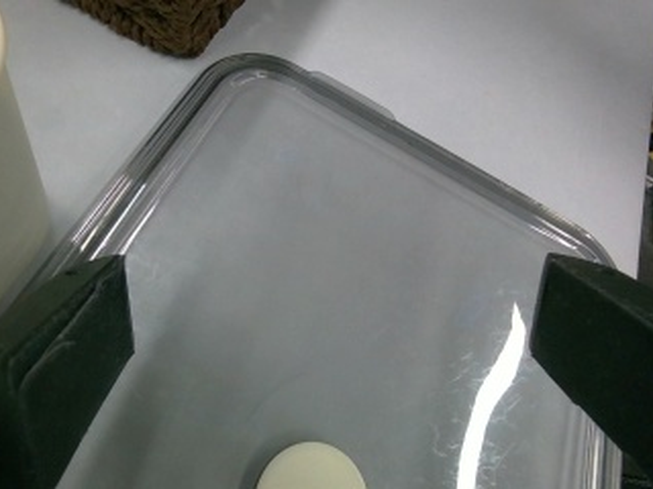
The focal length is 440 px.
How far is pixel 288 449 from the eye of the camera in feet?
0.430

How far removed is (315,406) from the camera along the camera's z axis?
14.3 centimetres

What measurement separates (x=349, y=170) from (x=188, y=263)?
0.253 feet

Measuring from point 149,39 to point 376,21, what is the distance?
11.5 cm

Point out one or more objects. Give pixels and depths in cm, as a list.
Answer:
- small pale disc (311, 469): 13.1 cm

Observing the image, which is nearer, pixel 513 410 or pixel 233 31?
pixel 513 410

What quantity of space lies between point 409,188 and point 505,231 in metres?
0.048

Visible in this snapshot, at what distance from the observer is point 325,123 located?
0.619 feet

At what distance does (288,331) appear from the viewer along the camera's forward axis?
149 mm

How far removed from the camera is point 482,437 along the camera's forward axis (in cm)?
16.0

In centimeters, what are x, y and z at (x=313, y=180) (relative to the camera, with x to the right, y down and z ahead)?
(-0.6, -2.5, 17.6)

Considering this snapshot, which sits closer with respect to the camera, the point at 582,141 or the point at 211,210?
the point at 211,210

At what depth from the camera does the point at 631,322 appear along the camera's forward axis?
2.75 inches

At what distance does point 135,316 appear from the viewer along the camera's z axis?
0.133m

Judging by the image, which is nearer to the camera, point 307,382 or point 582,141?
point 307,382

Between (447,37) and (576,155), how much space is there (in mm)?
91

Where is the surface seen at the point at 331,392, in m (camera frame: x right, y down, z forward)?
(0.001, 0.049, 0.147)

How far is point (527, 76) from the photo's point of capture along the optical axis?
25.0 centimetres
